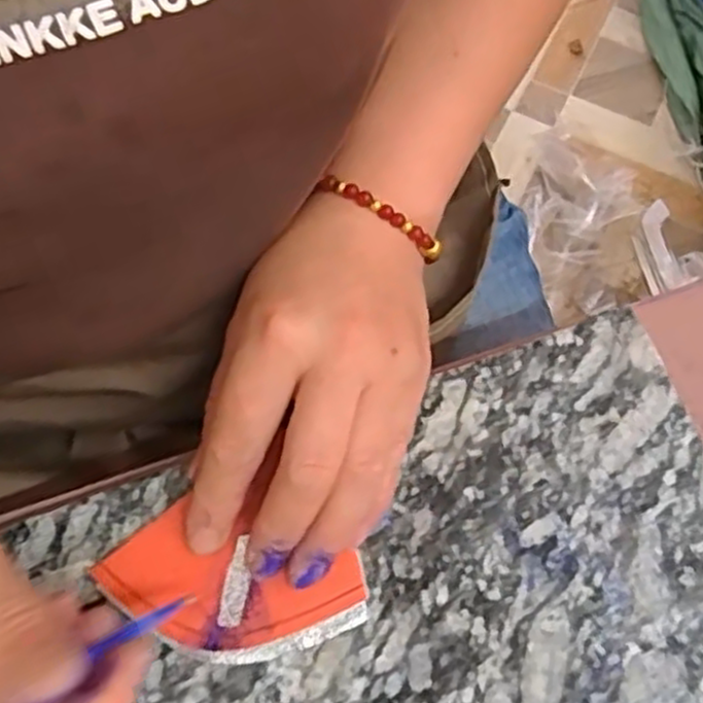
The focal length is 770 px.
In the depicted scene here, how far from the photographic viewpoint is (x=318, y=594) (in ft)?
0.925

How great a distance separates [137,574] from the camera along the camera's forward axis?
29.4 centimetres

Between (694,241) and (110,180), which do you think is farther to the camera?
(694,241)

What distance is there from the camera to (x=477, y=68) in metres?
0.313

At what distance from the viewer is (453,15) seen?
0.306 m

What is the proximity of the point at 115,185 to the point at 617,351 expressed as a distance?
197mm

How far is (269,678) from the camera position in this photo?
11.02 inches

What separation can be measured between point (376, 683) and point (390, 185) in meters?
0.180

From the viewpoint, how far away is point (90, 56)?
0.671ft

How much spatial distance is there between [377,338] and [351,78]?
0.088 m

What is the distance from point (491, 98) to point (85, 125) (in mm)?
174

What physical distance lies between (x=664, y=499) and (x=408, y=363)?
0.362 ft

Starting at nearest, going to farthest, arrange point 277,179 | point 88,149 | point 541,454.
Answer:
point 88,149, point 277,179, point 541,454

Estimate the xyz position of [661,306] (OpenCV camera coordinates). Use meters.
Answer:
(0.136, -0.020, 0.322)

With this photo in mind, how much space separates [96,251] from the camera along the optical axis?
0.867 ft

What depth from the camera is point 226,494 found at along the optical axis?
276 mm

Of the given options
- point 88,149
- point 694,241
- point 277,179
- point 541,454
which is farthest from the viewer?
point 694,241

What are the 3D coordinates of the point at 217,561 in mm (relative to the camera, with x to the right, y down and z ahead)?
(-45, 72, 290)

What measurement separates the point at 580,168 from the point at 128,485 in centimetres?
94.3

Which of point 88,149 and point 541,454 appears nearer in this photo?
point 88,149

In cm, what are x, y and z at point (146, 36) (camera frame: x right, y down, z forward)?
(-5.3, -8.4, 20.4)

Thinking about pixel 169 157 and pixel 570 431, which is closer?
pixel 169 157

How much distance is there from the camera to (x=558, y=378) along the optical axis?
30.3 cm
